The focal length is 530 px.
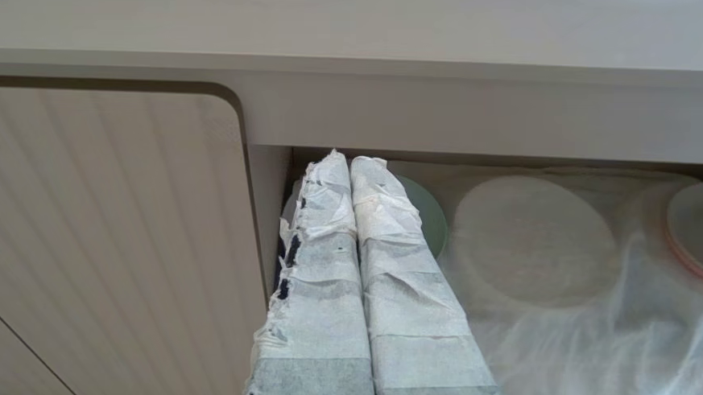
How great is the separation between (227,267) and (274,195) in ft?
0.372

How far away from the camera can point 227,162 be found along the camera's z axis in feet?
1.499

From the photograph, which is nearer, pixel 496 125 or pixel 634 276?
pixel 496 125

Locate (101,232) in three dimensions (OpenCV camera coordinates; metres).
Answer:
(-0.271, 0.038, 0.542)

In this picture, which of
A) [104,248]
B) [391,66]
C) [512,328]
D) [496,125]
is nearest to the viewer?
[391,66]

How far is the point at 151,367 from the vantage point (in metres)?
0.828

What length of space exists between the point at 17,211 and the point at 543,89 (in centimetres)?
51.3

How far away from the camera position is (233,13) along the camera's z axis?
41.7cm

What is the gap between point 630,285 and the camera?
78.8 cm

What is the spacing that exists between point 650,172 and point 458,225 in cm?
38.1

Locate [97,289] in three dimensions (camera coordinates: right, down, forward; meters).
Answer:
(-0.322, 0.116, 0.631)

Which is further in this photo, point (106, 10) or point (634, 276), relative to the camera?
point (634, 276)

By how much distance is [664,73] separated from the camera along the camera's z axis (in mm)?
392

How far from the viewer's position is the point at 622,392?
0.816m

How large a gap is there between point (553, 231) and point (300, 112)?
0.560 metres

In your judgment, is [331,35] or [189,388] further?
[189,388]

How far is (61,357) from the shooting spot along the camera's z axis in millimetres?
807

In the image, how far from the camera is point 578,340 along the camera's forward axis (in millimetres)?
766

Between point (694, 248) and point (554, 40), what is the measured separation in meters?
0.557

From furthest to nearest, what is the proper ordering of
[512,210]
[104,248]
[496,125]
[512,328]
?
[512,210]
[512,328]
[104,248]
[496,125]

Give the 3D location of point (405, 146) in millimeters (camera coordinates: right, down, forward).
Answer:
(47, -45, 468)

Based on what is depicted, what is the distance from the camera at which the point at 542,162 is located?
0.959 metres

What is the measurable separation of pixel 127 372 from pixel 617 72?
829 millimetres
